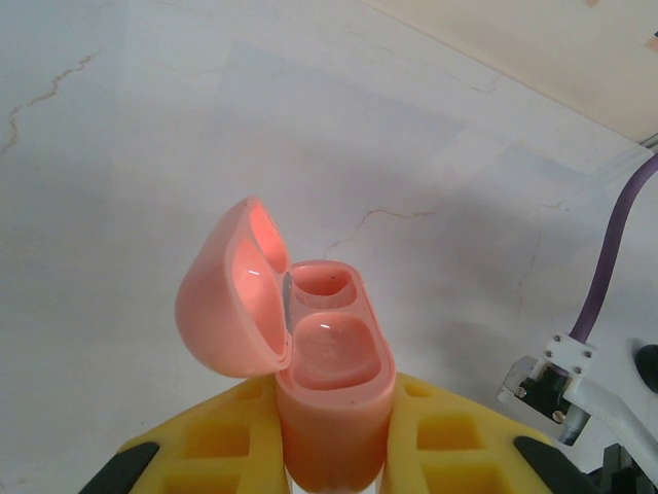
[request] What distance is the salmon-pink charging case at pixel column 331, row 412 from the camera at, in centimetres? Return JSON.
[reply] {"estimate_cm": 6.4}
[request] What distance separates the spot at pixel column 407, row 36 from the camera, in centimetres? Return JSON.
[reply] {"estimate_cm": 47.6}
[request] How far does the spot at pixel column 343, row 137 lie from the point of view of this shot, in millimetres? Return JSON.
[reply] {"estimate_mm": 331}
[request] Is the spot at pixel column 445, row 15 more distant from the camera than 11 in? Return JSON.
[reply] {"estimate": true}
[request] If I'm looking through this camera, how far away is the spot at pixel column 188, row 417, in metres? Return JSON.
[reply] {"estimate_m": 0.070}
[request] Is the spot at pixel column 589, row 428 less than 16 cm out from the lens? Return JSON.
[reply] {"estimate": false}
